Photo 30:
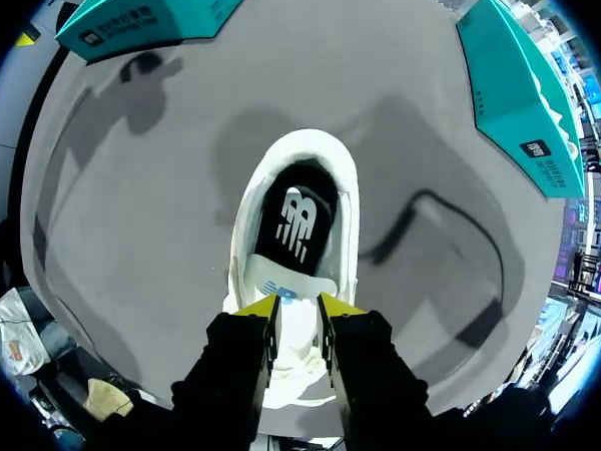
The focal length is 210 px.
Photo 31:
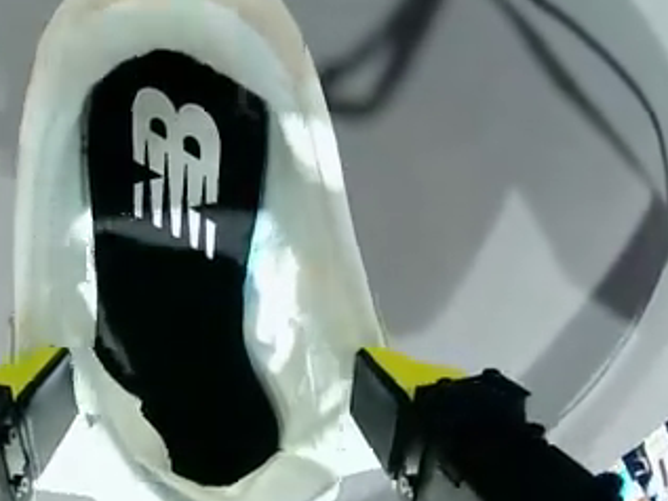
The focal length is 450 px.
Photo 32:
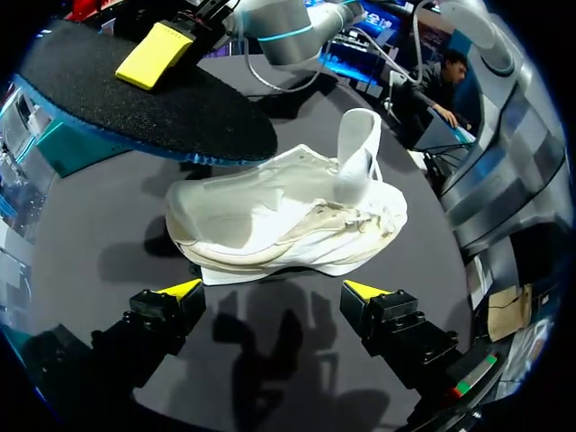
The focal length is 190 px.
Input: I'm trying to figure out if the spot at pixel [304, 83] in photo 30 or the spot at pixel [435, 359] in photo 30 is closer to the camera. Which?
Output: Should be the spot at pixel [304, 83] in photo 30.
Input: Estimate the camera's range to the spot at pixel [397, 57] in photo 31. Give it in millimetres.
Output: Approximately 192 mm.
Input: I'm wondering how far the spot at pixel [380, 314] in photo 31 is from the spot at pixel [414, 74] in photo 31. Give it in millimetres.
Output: Close to 123 mm.
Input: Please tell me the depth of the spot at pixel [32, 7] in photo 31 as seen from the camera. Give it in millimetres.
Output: Approximately 130 mm.
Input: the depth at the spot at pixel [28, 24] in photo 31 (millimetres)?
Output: Close to 132 mm.
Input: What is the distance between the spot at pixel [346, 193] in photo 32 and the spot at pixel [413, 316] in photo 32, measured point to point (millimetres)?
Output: It's about 88 mm.
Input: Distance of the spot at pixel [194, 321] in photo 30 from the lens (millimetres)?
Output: The camera is 220 mm from the spot at pixel [194, 321] in photo 30.
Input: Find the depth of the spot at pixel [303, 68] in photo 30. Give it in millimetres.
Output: Roughly 203 mm.
